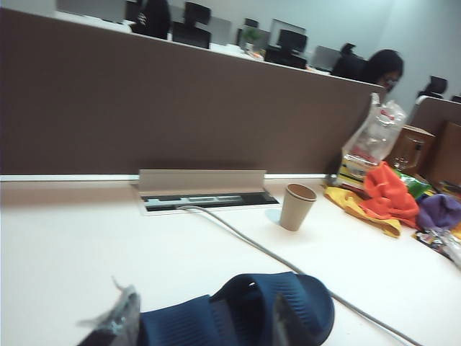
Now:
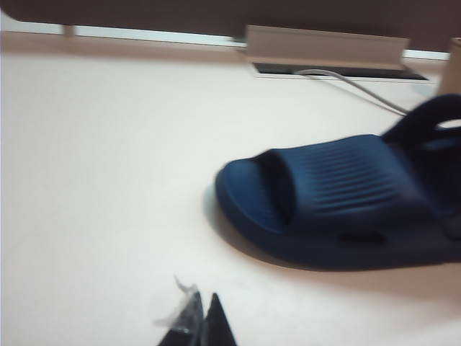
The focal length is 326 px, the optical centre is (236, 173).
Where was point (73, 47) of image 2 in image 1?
out of view
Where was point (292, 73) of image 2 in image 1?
[175, 208]
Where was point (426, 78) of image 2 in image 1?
[277, 202]
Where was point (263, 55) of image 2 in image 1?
[151, 189]
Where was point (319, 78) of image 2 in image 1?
[196, 211]
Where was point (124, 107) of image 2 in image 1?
[25, 268]
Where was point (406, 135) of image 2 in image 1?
[229, 294]
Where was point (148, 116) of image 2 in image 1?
[45, 276]
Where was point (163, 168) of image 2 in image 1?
[56, 332]
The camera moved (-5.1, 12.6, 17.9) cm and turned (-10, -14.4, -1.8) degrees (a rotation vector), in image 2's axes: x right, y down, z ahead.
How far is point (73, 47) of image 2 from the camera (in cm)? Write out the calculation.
In image 1: out of view, so can't triangulate
Depth ≈ 54.2 cm
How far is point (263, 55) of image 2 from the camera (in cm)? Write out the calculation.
In image 1: (151, 189)
Lens distortion: small
With the camera's turn undone = (151, 189) rotated by (10, 14.4, 1.8) degrees = (235, 131)
Disparity in y = 131 - 55 = 76 px
Pixels from centre = 131 - 173 = -42 px
Depth = (focal length · move down - pixels from centre · move ahead) / disparity = (326 · 12.6 - (-42) · 17.9) / 76 = (4107.6 - (-751.8)) / 76 = 4859.4 / 76 = 63.9 cm
